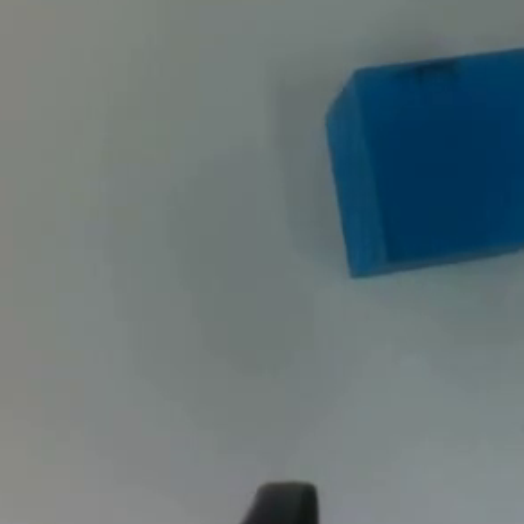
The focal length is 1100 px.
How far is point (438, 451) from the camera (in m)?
0.312
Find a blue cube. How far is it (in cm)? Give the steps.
Position in the image: (447, 167)
Opposite edges: (431, 61), (464, 259)
Size in the image = √((464 − 431)² + (259 − 61)²) = 201 px
Real size ≈ 5.0 cm
Depth = focal length × real size / size in the image = 1100 × 5.0 / 201 = 27.4 cm
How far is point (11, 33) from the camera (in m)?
0.305
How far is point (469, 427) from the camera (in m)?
0.314
